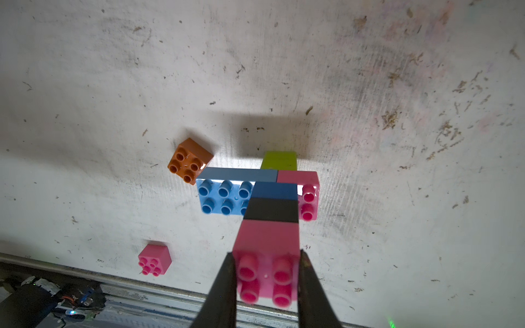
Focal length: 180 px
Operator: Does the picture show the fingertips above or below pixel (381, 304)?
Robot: above
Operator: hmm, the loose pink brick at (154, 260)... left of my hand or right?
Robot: left
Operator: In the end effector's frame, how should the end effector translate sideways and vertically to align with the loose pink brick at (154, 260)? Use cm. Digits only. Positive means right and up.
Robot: (-15.1, -13.2)
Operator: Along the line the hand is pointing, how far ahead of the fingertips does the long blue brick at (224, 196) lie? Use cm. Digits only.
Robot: 5.4
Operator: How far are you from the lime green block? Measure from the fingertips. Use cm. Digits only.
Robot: 9.5
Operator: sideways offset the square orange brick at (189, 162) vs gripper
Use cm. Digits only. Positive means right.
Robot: -7.9
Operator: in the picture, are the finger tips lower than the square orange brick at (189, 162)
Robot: yes
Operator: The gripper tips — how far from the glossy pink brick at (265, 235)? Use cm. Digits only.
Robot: 1.6
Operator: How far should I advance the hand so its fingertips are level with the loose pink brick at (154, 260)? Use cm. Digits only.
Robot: 9.9
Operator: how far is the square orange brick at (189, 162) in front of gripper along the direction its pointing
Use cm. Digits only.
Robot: 9.8
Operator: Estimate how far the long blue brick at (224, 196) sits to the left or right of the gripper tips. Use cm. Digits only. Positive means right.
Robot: -3.4
